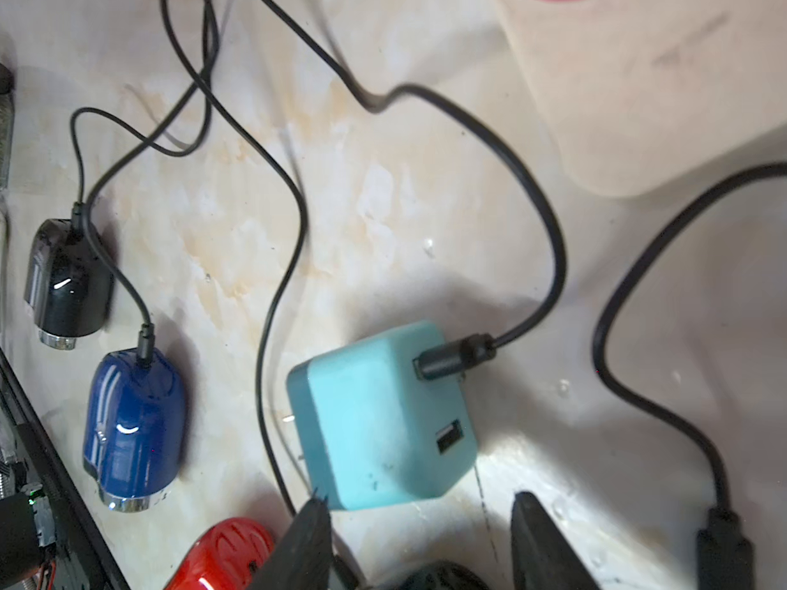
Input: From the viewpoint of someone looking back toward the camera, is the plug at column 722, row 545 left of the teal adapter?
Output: yes
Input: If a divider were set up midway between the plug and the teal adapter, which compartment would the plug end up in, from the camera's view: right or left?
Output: right
